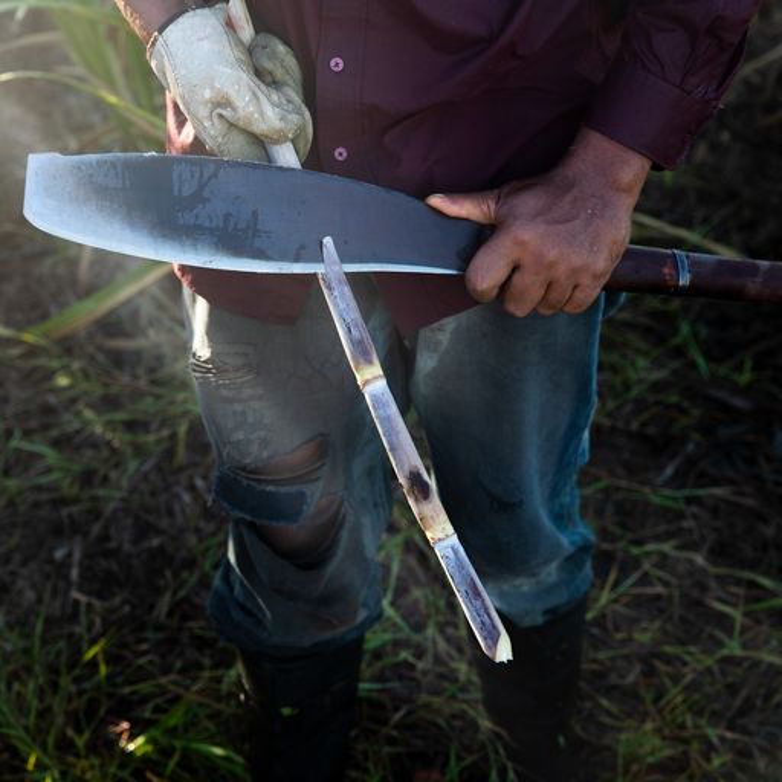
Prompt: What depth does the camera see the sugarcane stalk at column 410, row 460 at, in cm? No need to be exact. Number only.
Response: 125

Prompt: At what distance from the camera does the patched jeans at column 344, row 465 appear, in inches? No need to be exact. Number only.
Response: 62

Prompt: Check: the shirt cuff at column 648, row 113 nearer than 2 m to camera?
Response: yes

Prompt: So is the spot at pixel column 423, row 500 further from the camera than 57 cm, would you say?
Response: yes

